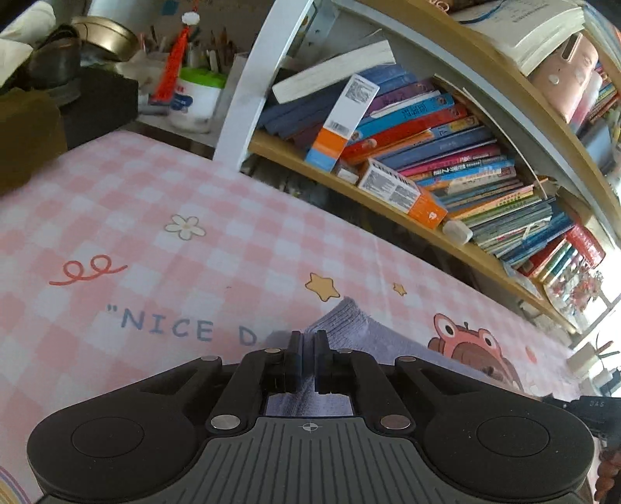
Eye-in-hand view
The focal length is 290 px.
Camera distance of point <143, 221> in cm? Use a full sentence.
In this image, the depth of point <143, 221> is roughly 22.8 cm.

Give me the depth of point <105, 134>. [cm] Use a full sentence.
From the viewpoint of this photo, point <105, 134> is 30.2 cm away.

What's the range from the camera to point <293, 450> in cm? Use a full sentence.
From the viewpoint of this photo, point <293, 450> is 5.1 cm away.

Distance of point <361, 178> from the lens in cm? Use a full sentence.
From the viewpoint of this photo, point <361, 178> is 39.4 cm away.

What's the distance to point <453, 211> from the camera position in cm? Use a full sentence.
The estimated depth of point <453, 211> from the camera is 45.6 cm.

Which has the lower depth value, point <194, 292> or point <382, 302>? Use a full sentence.
Comparing point <194, 292> and point <382, 302>, the smaller distance from the camera belongs to point <194, 292>.

